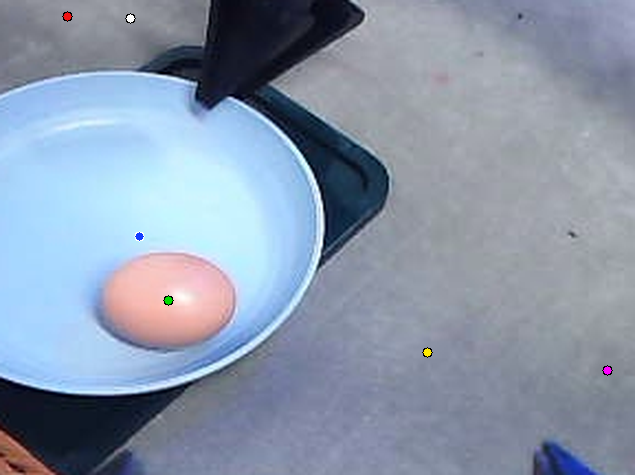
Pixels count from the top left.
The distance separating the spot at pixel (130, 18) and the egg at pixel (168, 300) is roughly 24.5 centimetres.
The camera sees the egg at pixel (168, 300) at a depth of 46.1 centimetres.
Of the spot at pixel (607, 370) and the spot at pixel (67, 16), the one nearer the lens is the spot at pixel (607, 370).
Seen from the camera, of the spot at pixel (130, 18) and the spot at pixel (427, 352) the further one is the spot at pixel (130, 18).
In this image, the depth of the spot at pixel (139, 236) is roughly 51.9 centimetres.
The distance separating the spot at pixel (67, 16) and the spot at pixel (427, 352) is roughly 31.7 centimetres.
